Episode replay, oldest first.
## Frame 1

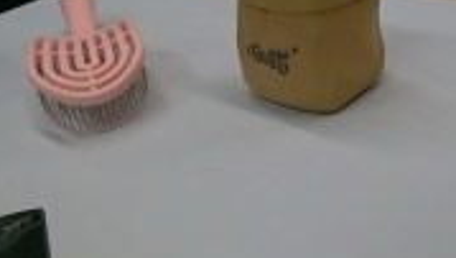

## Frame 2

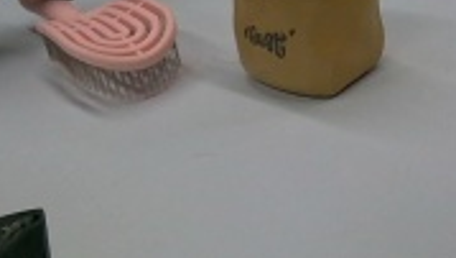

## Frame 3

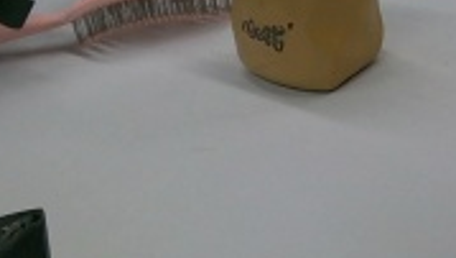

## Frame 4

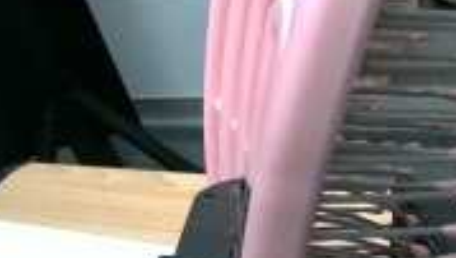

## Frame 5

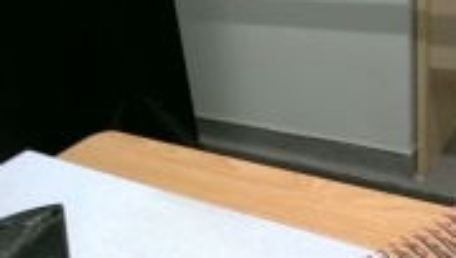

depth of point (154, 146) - 61.2 cm
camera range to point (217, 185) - 51.7 cm
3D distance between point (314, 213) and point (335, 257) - 8.4 cm
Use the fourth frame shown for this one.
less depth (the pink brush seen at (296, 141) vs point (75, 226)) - the pink brush seen at (296, 141)
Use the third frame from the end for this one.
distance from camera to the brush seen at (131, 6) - 41.1 cm
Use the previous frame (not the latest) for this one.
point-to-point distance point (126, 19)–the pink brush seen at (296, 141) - 165.7 cm
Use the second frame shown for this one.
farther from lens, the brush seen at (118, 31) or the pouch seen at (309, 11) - the brush
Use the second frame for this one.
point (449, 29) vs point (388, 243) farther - point (449, 29)
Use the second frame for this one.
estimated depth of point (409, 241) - 20.0 cm
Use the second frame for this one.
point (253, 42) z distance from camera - 30.8 cm
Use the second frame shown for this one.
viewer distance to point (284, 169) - 25.4 cm
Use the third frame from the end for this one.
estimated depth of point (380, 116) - 27.0 cm
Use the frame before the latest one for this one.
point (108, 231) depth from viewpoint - 46.0 cm
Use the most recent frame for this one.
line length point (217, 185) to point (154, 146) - 12.3 cm
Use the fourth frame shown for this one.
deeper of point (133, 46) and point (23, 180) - point (133, 46)
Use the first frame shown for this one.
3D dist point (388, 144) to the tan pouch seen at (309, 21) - 7.2 cm
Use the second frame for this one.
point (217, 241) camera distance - 22.3 cm
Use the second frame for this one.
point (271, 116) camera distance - 29.8 cm
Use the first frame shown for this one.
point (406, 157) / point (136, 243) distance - 13.1 cm
